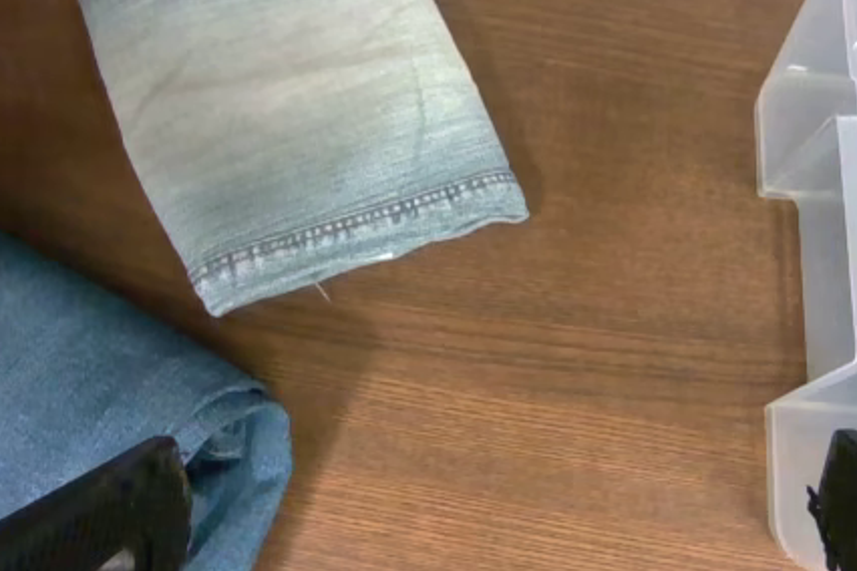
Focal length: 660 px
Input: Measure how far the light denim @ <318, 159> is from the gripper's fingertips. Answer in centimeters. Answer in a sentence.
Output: The fingertips are 22.6 cm from the light denim @ <318, 159>.
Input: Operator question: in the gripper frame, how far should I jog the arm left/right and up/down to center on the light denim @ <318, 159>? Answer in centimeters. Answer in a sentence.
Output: The alignment correction needed for the light denim @ <318, 159> in the gripper frame is 8.6 cm left and 2.4 cm down.
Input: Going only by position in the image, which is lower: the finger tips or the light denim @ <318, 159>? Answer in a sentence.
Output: In the image, the finger tips appear lower than the light denim @ <318, 159>.
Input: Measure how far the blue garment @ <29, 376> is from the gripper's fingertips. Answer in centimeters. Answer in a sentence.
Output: The fingertips are 23.9 cm from the blue garment @ <29, 376>.
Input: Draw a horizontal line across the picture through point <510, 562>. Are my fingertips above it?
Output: Yes.
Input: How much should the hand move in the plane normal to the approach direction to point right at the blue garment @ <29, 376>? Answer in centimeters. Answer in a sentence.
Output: Aligning the claw with the blue garment @ <29, 376> in the gripper frame takes 18.4 cm left and 8.4 cm down.
